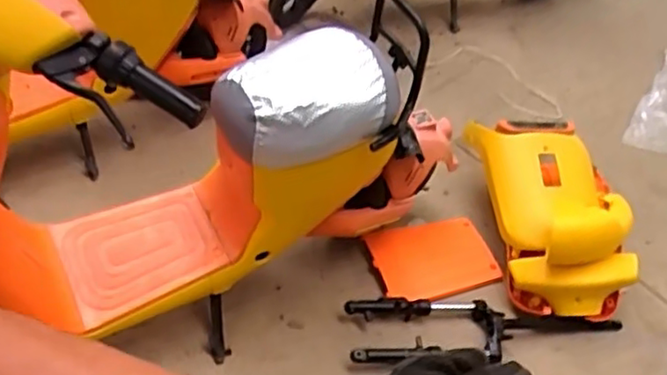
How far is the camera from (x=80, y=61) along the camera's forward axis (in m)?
0.780

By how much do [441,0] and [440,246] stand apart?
126.4 centimetres

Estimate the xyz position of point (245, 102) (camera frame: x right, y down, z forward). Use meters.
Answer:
(-0.159, -0.154, 1.180)

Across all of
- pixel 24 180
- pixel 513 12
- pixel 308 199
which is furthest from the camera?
pixel 513 12

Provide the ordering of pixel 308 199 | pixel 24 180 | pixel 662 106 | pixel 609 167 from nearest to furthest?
1. pixel 308 199
2. pixel 24 180
3. pixel 609 167
4. pixel 662 106

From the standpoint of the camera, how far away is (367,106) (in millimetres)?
1233

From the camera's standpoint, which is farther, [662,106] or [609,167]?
[662,106]

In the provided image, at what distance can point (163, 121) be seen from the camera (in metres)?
2.035

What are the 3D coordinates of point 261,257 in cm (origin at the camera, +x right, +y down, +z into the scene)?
(-16.4, 16.0, 148.6)

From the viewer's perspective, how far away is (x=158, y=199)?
1.503 meters

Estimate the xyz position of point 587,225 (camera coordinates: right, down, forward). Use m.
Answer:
(0.606, 0.091, 1.552)

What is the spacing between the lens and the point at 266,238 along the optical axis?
143.8cm

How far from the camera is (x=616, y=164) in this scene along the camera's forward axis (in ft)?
6.834

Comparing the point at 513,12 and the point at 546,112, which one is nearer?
the point at 546,112

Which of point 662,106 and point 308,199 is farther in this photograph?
point 662,106

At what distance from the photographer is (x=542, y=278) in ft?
5.195

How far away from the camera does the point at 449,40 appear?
8.495ft

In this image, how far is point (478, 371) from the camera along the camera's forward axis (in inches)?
14.87

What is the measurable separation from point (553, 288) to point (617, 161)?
71.6 centimetres

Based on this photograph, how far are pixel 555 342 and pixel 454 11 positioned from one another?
4.966 feet

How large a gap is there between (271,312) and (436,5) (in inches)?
59.61

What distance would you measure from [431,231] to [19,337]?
5.148 feet

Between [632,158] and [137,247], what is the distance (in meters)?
1.587
